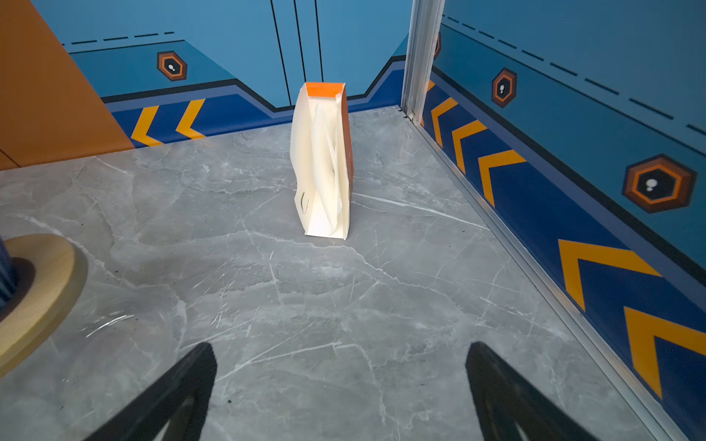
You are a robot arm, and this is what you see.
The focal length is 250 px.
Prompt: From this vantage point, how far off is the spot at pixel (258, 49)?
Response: 44.5 cm

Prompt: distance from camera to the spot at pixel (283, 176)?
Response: 40.2 cm

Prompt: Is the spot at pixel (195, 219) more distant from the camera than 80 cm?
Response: no

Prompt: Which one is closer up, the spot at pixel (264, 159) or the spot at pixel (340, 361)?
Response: the spot at pixel (340, 361)

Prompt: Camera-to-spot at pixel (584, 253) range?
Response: 27.9 cm

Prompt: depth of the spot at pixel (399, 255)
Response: 29.8 cm

